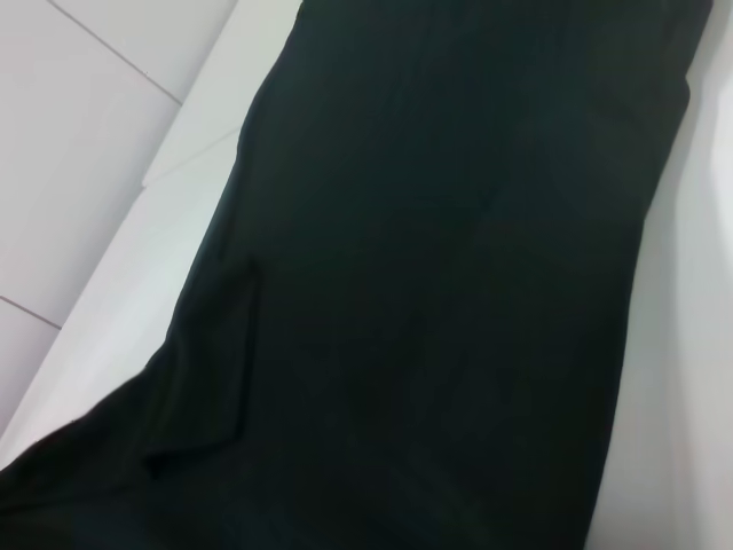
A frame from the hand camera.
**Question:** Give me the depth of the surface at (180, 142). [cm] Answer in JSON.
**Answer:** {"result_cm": 95.4}

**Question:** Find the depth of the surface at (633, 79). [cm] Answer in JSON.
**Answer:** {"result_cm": 34.3}

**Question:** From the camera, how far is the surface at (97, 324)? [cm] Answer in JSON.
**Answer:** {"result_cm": 78.0}

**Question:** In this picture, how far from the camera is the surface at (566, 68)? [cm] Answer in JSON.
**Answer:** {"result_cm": 37.9}

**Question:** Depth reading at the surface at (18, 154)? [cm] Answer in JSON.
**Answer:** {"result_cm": 93.1}

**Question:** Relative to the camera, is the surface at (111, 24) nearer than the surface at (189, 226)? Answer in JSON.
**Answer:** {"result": false}

